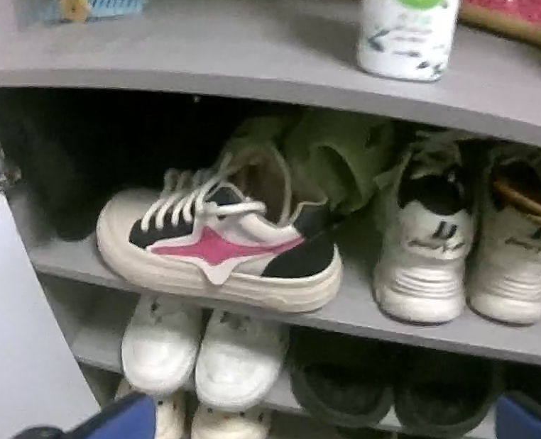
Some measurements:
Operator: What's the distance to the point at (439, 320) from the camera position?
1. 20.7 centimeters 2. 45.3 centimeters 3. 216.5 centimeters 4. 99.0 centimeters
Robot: 2
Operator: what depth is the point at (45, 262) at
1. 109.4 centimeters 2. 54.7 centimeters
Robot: 2
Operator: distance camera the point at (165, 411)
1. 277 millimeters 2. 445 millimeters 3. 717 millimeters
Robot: 3
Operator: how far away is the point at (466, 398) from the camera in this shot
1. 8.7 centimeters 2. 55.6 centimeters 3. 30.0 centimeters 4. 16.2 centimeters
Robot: 2
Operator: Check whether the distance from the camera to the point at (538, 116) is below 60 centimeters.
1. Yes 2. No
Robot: 1
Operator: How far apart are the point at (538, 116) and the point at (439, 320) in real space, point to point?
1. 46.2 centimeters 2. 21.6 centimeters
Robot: 2
